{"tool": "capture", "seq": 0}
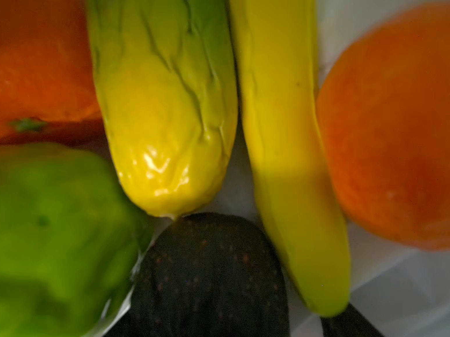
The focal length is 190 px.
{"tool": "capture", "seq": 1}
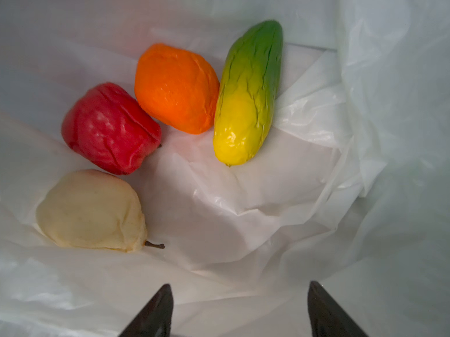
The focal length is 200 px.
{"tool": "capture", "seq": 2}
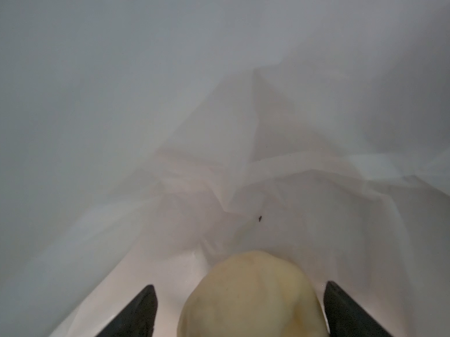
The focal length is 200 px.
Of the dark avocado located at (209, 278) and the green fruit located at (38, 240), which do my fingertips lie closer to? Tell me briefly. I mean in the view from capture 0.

It's the dark avocado that's closer.

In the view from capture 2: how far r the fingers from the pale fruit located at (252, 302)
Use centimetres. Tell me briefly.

Roughly 1.4 centimeters.

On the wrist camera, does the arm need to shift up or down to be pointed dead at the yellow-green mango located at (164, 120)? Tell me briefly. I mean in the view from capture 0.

In the picture, up.

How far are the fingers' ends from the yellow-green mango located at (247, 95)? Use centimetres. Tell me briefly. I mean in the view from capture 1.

About 12.6 centimeters.

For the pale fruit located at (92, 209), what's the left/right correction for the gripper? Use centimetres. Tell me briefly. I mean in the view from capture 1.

Best guess: 11.3 centimeters left.

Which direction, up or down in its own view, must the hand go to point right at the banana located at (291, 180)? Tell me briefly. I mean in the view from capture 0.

Shift up, then it points at the banana located at (291, 180).

